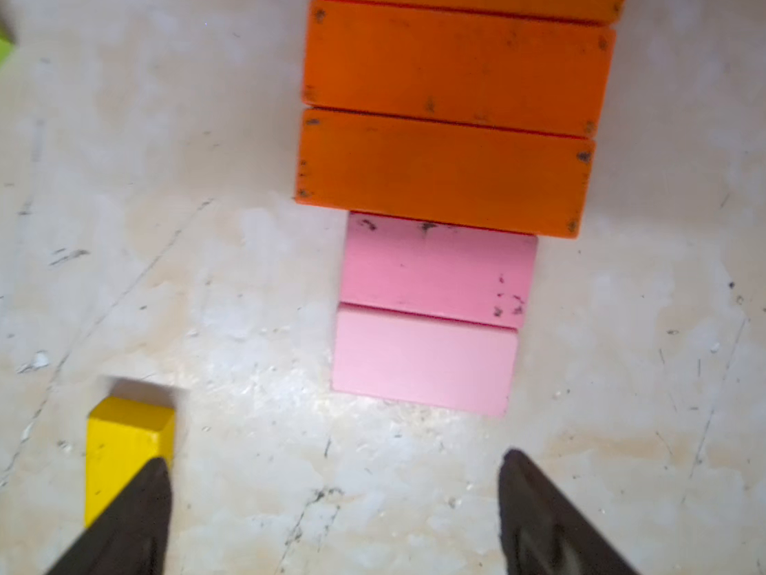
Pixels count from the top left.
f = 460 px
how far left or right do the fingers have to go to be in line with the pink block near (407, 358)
right 27mm
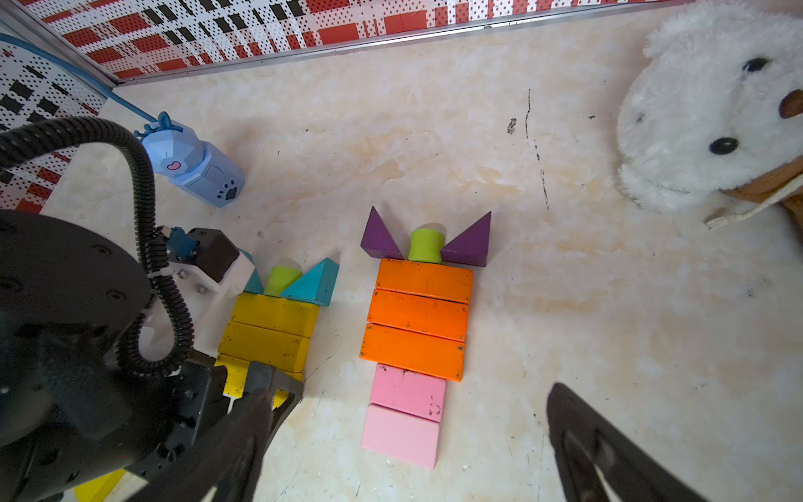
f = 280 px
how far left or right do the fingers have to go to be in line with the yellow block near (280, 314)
left 125mm
